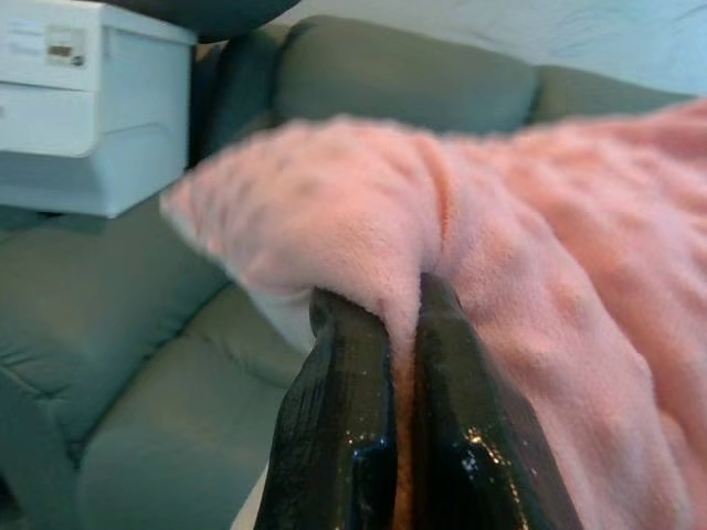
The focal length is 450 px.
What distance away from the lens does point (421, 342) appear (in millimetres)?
73

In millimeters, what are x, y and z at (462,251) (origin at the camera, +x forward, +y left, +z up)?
(106, -24, 3)

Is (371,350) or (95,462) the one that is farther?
(95,462)

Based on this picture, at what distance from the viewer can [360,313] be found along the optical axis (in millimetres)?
80

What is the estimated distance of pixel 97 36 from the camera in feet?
1.779

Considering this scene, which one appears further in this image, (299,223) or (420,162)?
(420,162)

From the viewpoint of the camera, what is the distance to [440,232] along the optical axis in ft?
0.345

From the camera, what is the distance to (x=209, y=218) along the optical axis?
0.156m

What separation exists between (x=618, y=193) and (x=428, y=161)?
0.069m

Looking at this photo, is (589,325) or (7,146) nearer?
(589,325)

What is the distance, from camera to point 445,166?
11.6 centimetres

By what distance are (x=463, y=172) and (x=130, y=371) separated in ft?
1.911

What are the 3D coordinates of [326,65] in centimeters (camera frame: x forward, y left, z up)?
(87.1, 6.5, 38.2)

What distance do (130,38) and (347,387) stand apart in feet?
2.366

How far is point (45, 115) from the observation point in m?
0.555

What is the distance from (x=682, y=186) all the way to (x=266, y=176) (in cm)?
14.0

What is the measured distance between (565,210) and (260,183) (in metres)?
0.088

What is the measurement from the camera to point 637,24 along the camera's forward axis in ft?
3.348

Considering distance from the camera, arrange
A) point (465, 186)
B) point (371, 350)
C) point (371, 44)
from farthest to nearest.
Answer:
point (371, 44) → point (465, 186) → point (371, 350)

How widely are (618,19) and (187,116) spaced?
97.3 cm

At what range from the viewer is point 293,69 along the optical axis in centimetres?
88.8

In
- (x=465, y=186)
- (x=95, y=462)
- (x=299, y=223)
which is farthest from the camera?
(x=95, y=462)

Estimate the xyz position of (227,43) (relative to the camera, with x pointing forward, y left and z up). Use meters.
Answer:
(0.933, 0.277, 0.457)
